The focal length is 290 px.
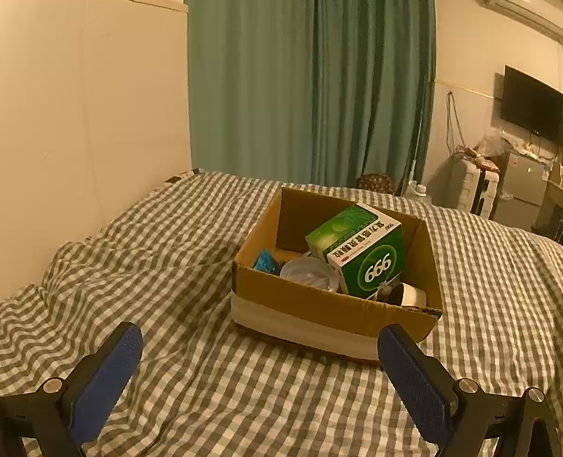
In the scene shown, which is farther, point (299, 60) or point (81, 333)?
point (299, 60)

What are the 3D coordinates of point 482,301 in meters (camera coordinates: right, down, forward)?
(0.318, 0.109, 0.359)

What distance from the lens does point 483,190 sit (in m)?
1.488

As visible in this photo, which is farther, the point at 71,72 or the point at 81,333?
the point at 71,72

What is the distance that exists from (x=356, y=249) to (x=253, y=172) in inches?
39.60

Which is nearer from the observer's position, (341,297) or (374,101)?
(341,297)

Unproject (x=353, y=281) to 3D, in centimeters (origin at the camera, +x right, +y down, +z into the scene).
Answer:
(8.1, 5.9, 31.3)

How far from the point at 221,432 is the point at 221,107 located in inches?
38.64

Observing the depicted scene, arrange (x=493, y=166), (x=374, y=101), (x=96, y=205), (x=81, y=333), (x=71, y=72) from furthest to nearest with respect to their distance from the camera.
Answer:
(x=374, y=101) → (x=493, y=166) → (x=96, y=205) → (x=71, y=72) → (x=81, y=333)

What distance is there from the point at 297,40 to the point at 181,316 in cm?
178.7

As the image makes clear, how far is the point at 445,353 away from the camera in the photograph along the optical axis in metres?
0.294

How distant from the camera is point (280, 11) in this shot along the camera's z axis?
1205 millimetres

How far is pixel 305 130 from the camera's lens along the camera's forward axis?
1964 millimetres

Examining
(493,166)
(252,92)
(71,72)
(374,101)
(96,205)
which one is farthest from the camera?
(374,101)

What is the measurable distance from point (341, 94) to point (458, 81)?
95.2 cm

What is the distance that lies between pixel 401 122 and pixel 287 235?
200.4cm

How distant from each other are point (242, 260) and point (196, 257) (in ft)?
0.488

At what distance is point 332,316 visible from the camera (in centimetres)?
25.3

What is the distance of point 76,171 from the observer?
382mm

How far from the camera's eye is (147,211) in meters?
0.496

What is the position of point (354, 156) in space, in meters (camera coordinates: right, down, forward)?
(0.596, -0.580, 2.216)

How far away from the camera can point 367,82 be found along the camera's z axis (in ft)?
6.338

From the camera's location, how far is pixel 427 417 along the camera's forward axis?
6.2 cm
